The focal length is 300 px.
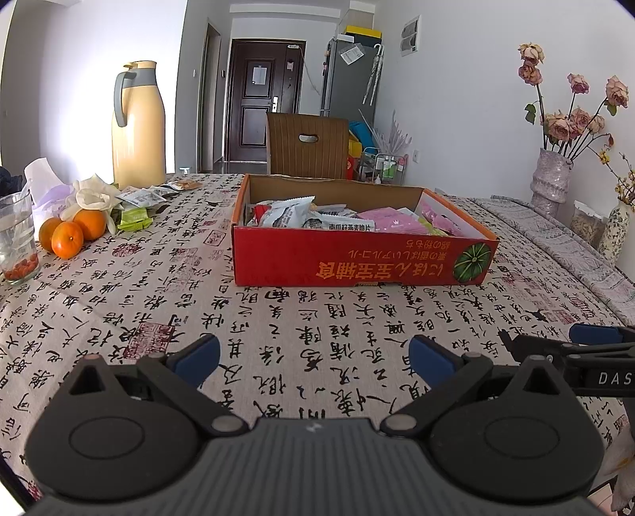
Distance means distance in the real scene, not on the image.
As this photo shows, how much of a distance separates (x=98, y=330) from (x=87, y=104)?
3.243 m

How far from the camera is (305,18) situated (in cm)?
343.3

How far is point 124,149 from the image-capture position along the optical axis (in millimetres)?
532

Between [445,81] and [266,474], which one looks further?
[445,81]

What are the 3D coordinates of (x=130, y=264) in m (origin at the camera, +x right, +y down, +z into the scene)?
(-0.232, 0.000, 0.322)

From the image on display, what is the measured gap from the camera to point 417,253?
31.8cm

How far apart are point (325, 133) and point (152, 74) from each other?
0.883 metres

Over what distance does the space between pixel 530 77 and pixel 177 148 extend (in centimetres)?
286.4

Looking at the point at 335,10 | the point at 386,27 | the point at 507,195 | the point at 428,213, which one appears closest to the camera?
the point at 428,213

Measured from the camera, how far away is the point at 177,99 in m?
2.277

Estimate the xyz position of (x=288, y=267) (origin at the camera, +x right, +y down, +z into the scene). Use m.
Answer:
(-0.027, 0.003, 0.304)

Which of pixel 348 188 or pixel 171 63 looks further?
pixel 171 63

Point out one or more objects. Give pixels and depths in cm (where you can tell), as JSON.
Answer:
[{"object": "yellow thermos", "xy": [137, 127], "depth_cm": 52.1}, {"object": "red cardboard box", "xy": [357, 260], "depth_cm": 31.1}, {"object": "glass", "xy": [18, 238]}, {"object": "chair", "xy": [308, 145], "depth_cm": 124.9}]

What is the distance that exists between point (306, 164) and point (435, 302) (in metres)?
1.084

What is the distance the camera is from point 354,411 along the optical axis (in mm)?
191

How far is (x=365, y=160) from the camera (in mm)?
2282

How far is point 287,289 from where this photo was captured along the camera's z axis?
1.038ft

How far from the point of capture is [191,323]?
250 mm
